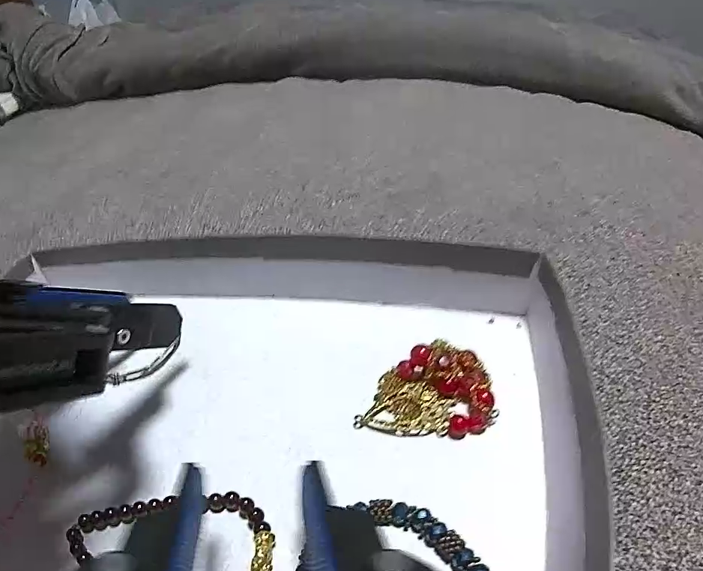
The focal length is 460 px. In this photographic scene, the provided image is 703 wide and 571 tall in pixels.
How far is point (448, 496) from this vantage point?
0.143 meters

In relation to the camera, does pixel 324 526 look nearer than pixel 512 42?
Yes

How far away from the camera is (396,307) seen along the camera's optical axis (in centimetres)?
22.3

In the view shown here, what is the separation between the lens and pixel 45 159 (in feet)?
1.664

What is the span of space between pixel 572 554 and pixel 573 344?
73 mm

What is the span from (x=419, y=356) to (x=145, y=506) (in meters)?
0.119

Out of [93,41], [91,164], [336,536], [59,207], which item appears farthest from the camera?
[93,41]

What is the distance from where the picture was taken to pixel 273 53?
0.652 meters

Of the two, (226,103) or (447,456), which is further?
(226,103)

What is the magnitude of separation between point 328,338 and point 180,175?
0.859 ft

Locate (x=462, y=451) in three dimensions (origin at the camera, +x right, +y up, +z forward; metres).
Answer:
(0.042, -0.058, 0.158)

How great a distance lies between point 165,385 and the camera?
0.616ft

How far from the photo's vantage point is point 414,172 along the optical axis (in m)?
0.363

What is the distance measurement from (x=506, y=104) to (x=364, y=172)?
0.292 metres

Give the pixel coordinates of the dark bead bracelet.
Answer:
(231, 502)

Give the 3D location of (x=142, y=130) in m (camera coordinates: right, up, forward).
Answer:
(-0.256, 0.213, 0.534)

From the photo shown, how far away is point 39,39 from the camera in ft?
2.467

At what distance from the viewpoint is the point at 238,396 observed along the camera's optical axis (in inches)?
7.17
